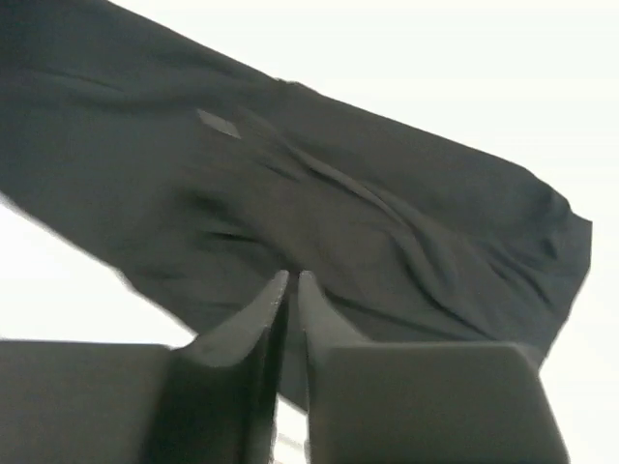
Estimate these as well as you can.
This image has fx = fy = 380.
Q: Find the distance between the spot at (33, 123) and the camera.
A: 348 mm
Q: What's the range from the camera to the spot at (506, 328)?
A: 314 mm
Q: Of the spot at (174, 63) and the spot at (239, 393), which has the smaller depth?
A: the spot at (239, 393)
